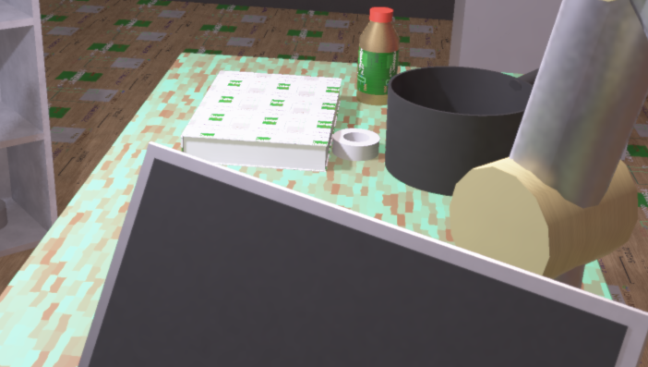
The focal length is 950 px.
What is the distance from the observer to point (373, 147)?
1108 mm

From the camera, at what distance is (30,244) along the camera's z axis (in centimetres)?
228.8

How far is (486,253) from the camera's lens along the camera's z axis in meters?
0.688

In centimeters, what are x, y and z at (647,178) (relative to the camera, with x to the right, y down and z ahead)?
(96.6, -1.4, 283.4)

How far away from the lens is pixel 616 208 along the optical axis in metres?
0.683

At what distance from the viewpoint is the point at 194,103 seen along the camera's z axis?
1.263m

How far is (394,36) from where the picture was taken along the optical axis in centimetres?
125.7

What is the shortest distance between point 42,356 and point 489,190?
36.3 centimetres

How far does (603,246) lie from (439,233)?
0.893 feet

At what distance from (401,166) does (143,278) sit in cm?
49.0

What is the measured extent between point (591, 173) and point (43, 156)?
5.930ft

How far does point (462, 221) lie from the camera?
0.701 metres

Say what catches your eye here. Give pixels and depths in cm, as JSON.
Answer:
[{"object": "bottle", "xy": [377, 57], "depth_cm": 125.6}, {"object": "book", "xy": [265, 121], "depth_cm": 112.1}, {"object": "pot", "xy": [448, 138], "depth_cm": 100.0}]

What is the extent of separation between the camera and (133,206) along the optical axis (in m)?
0.625

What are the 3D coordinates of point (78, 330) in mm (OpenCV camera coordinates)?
(-198, 118, 765)
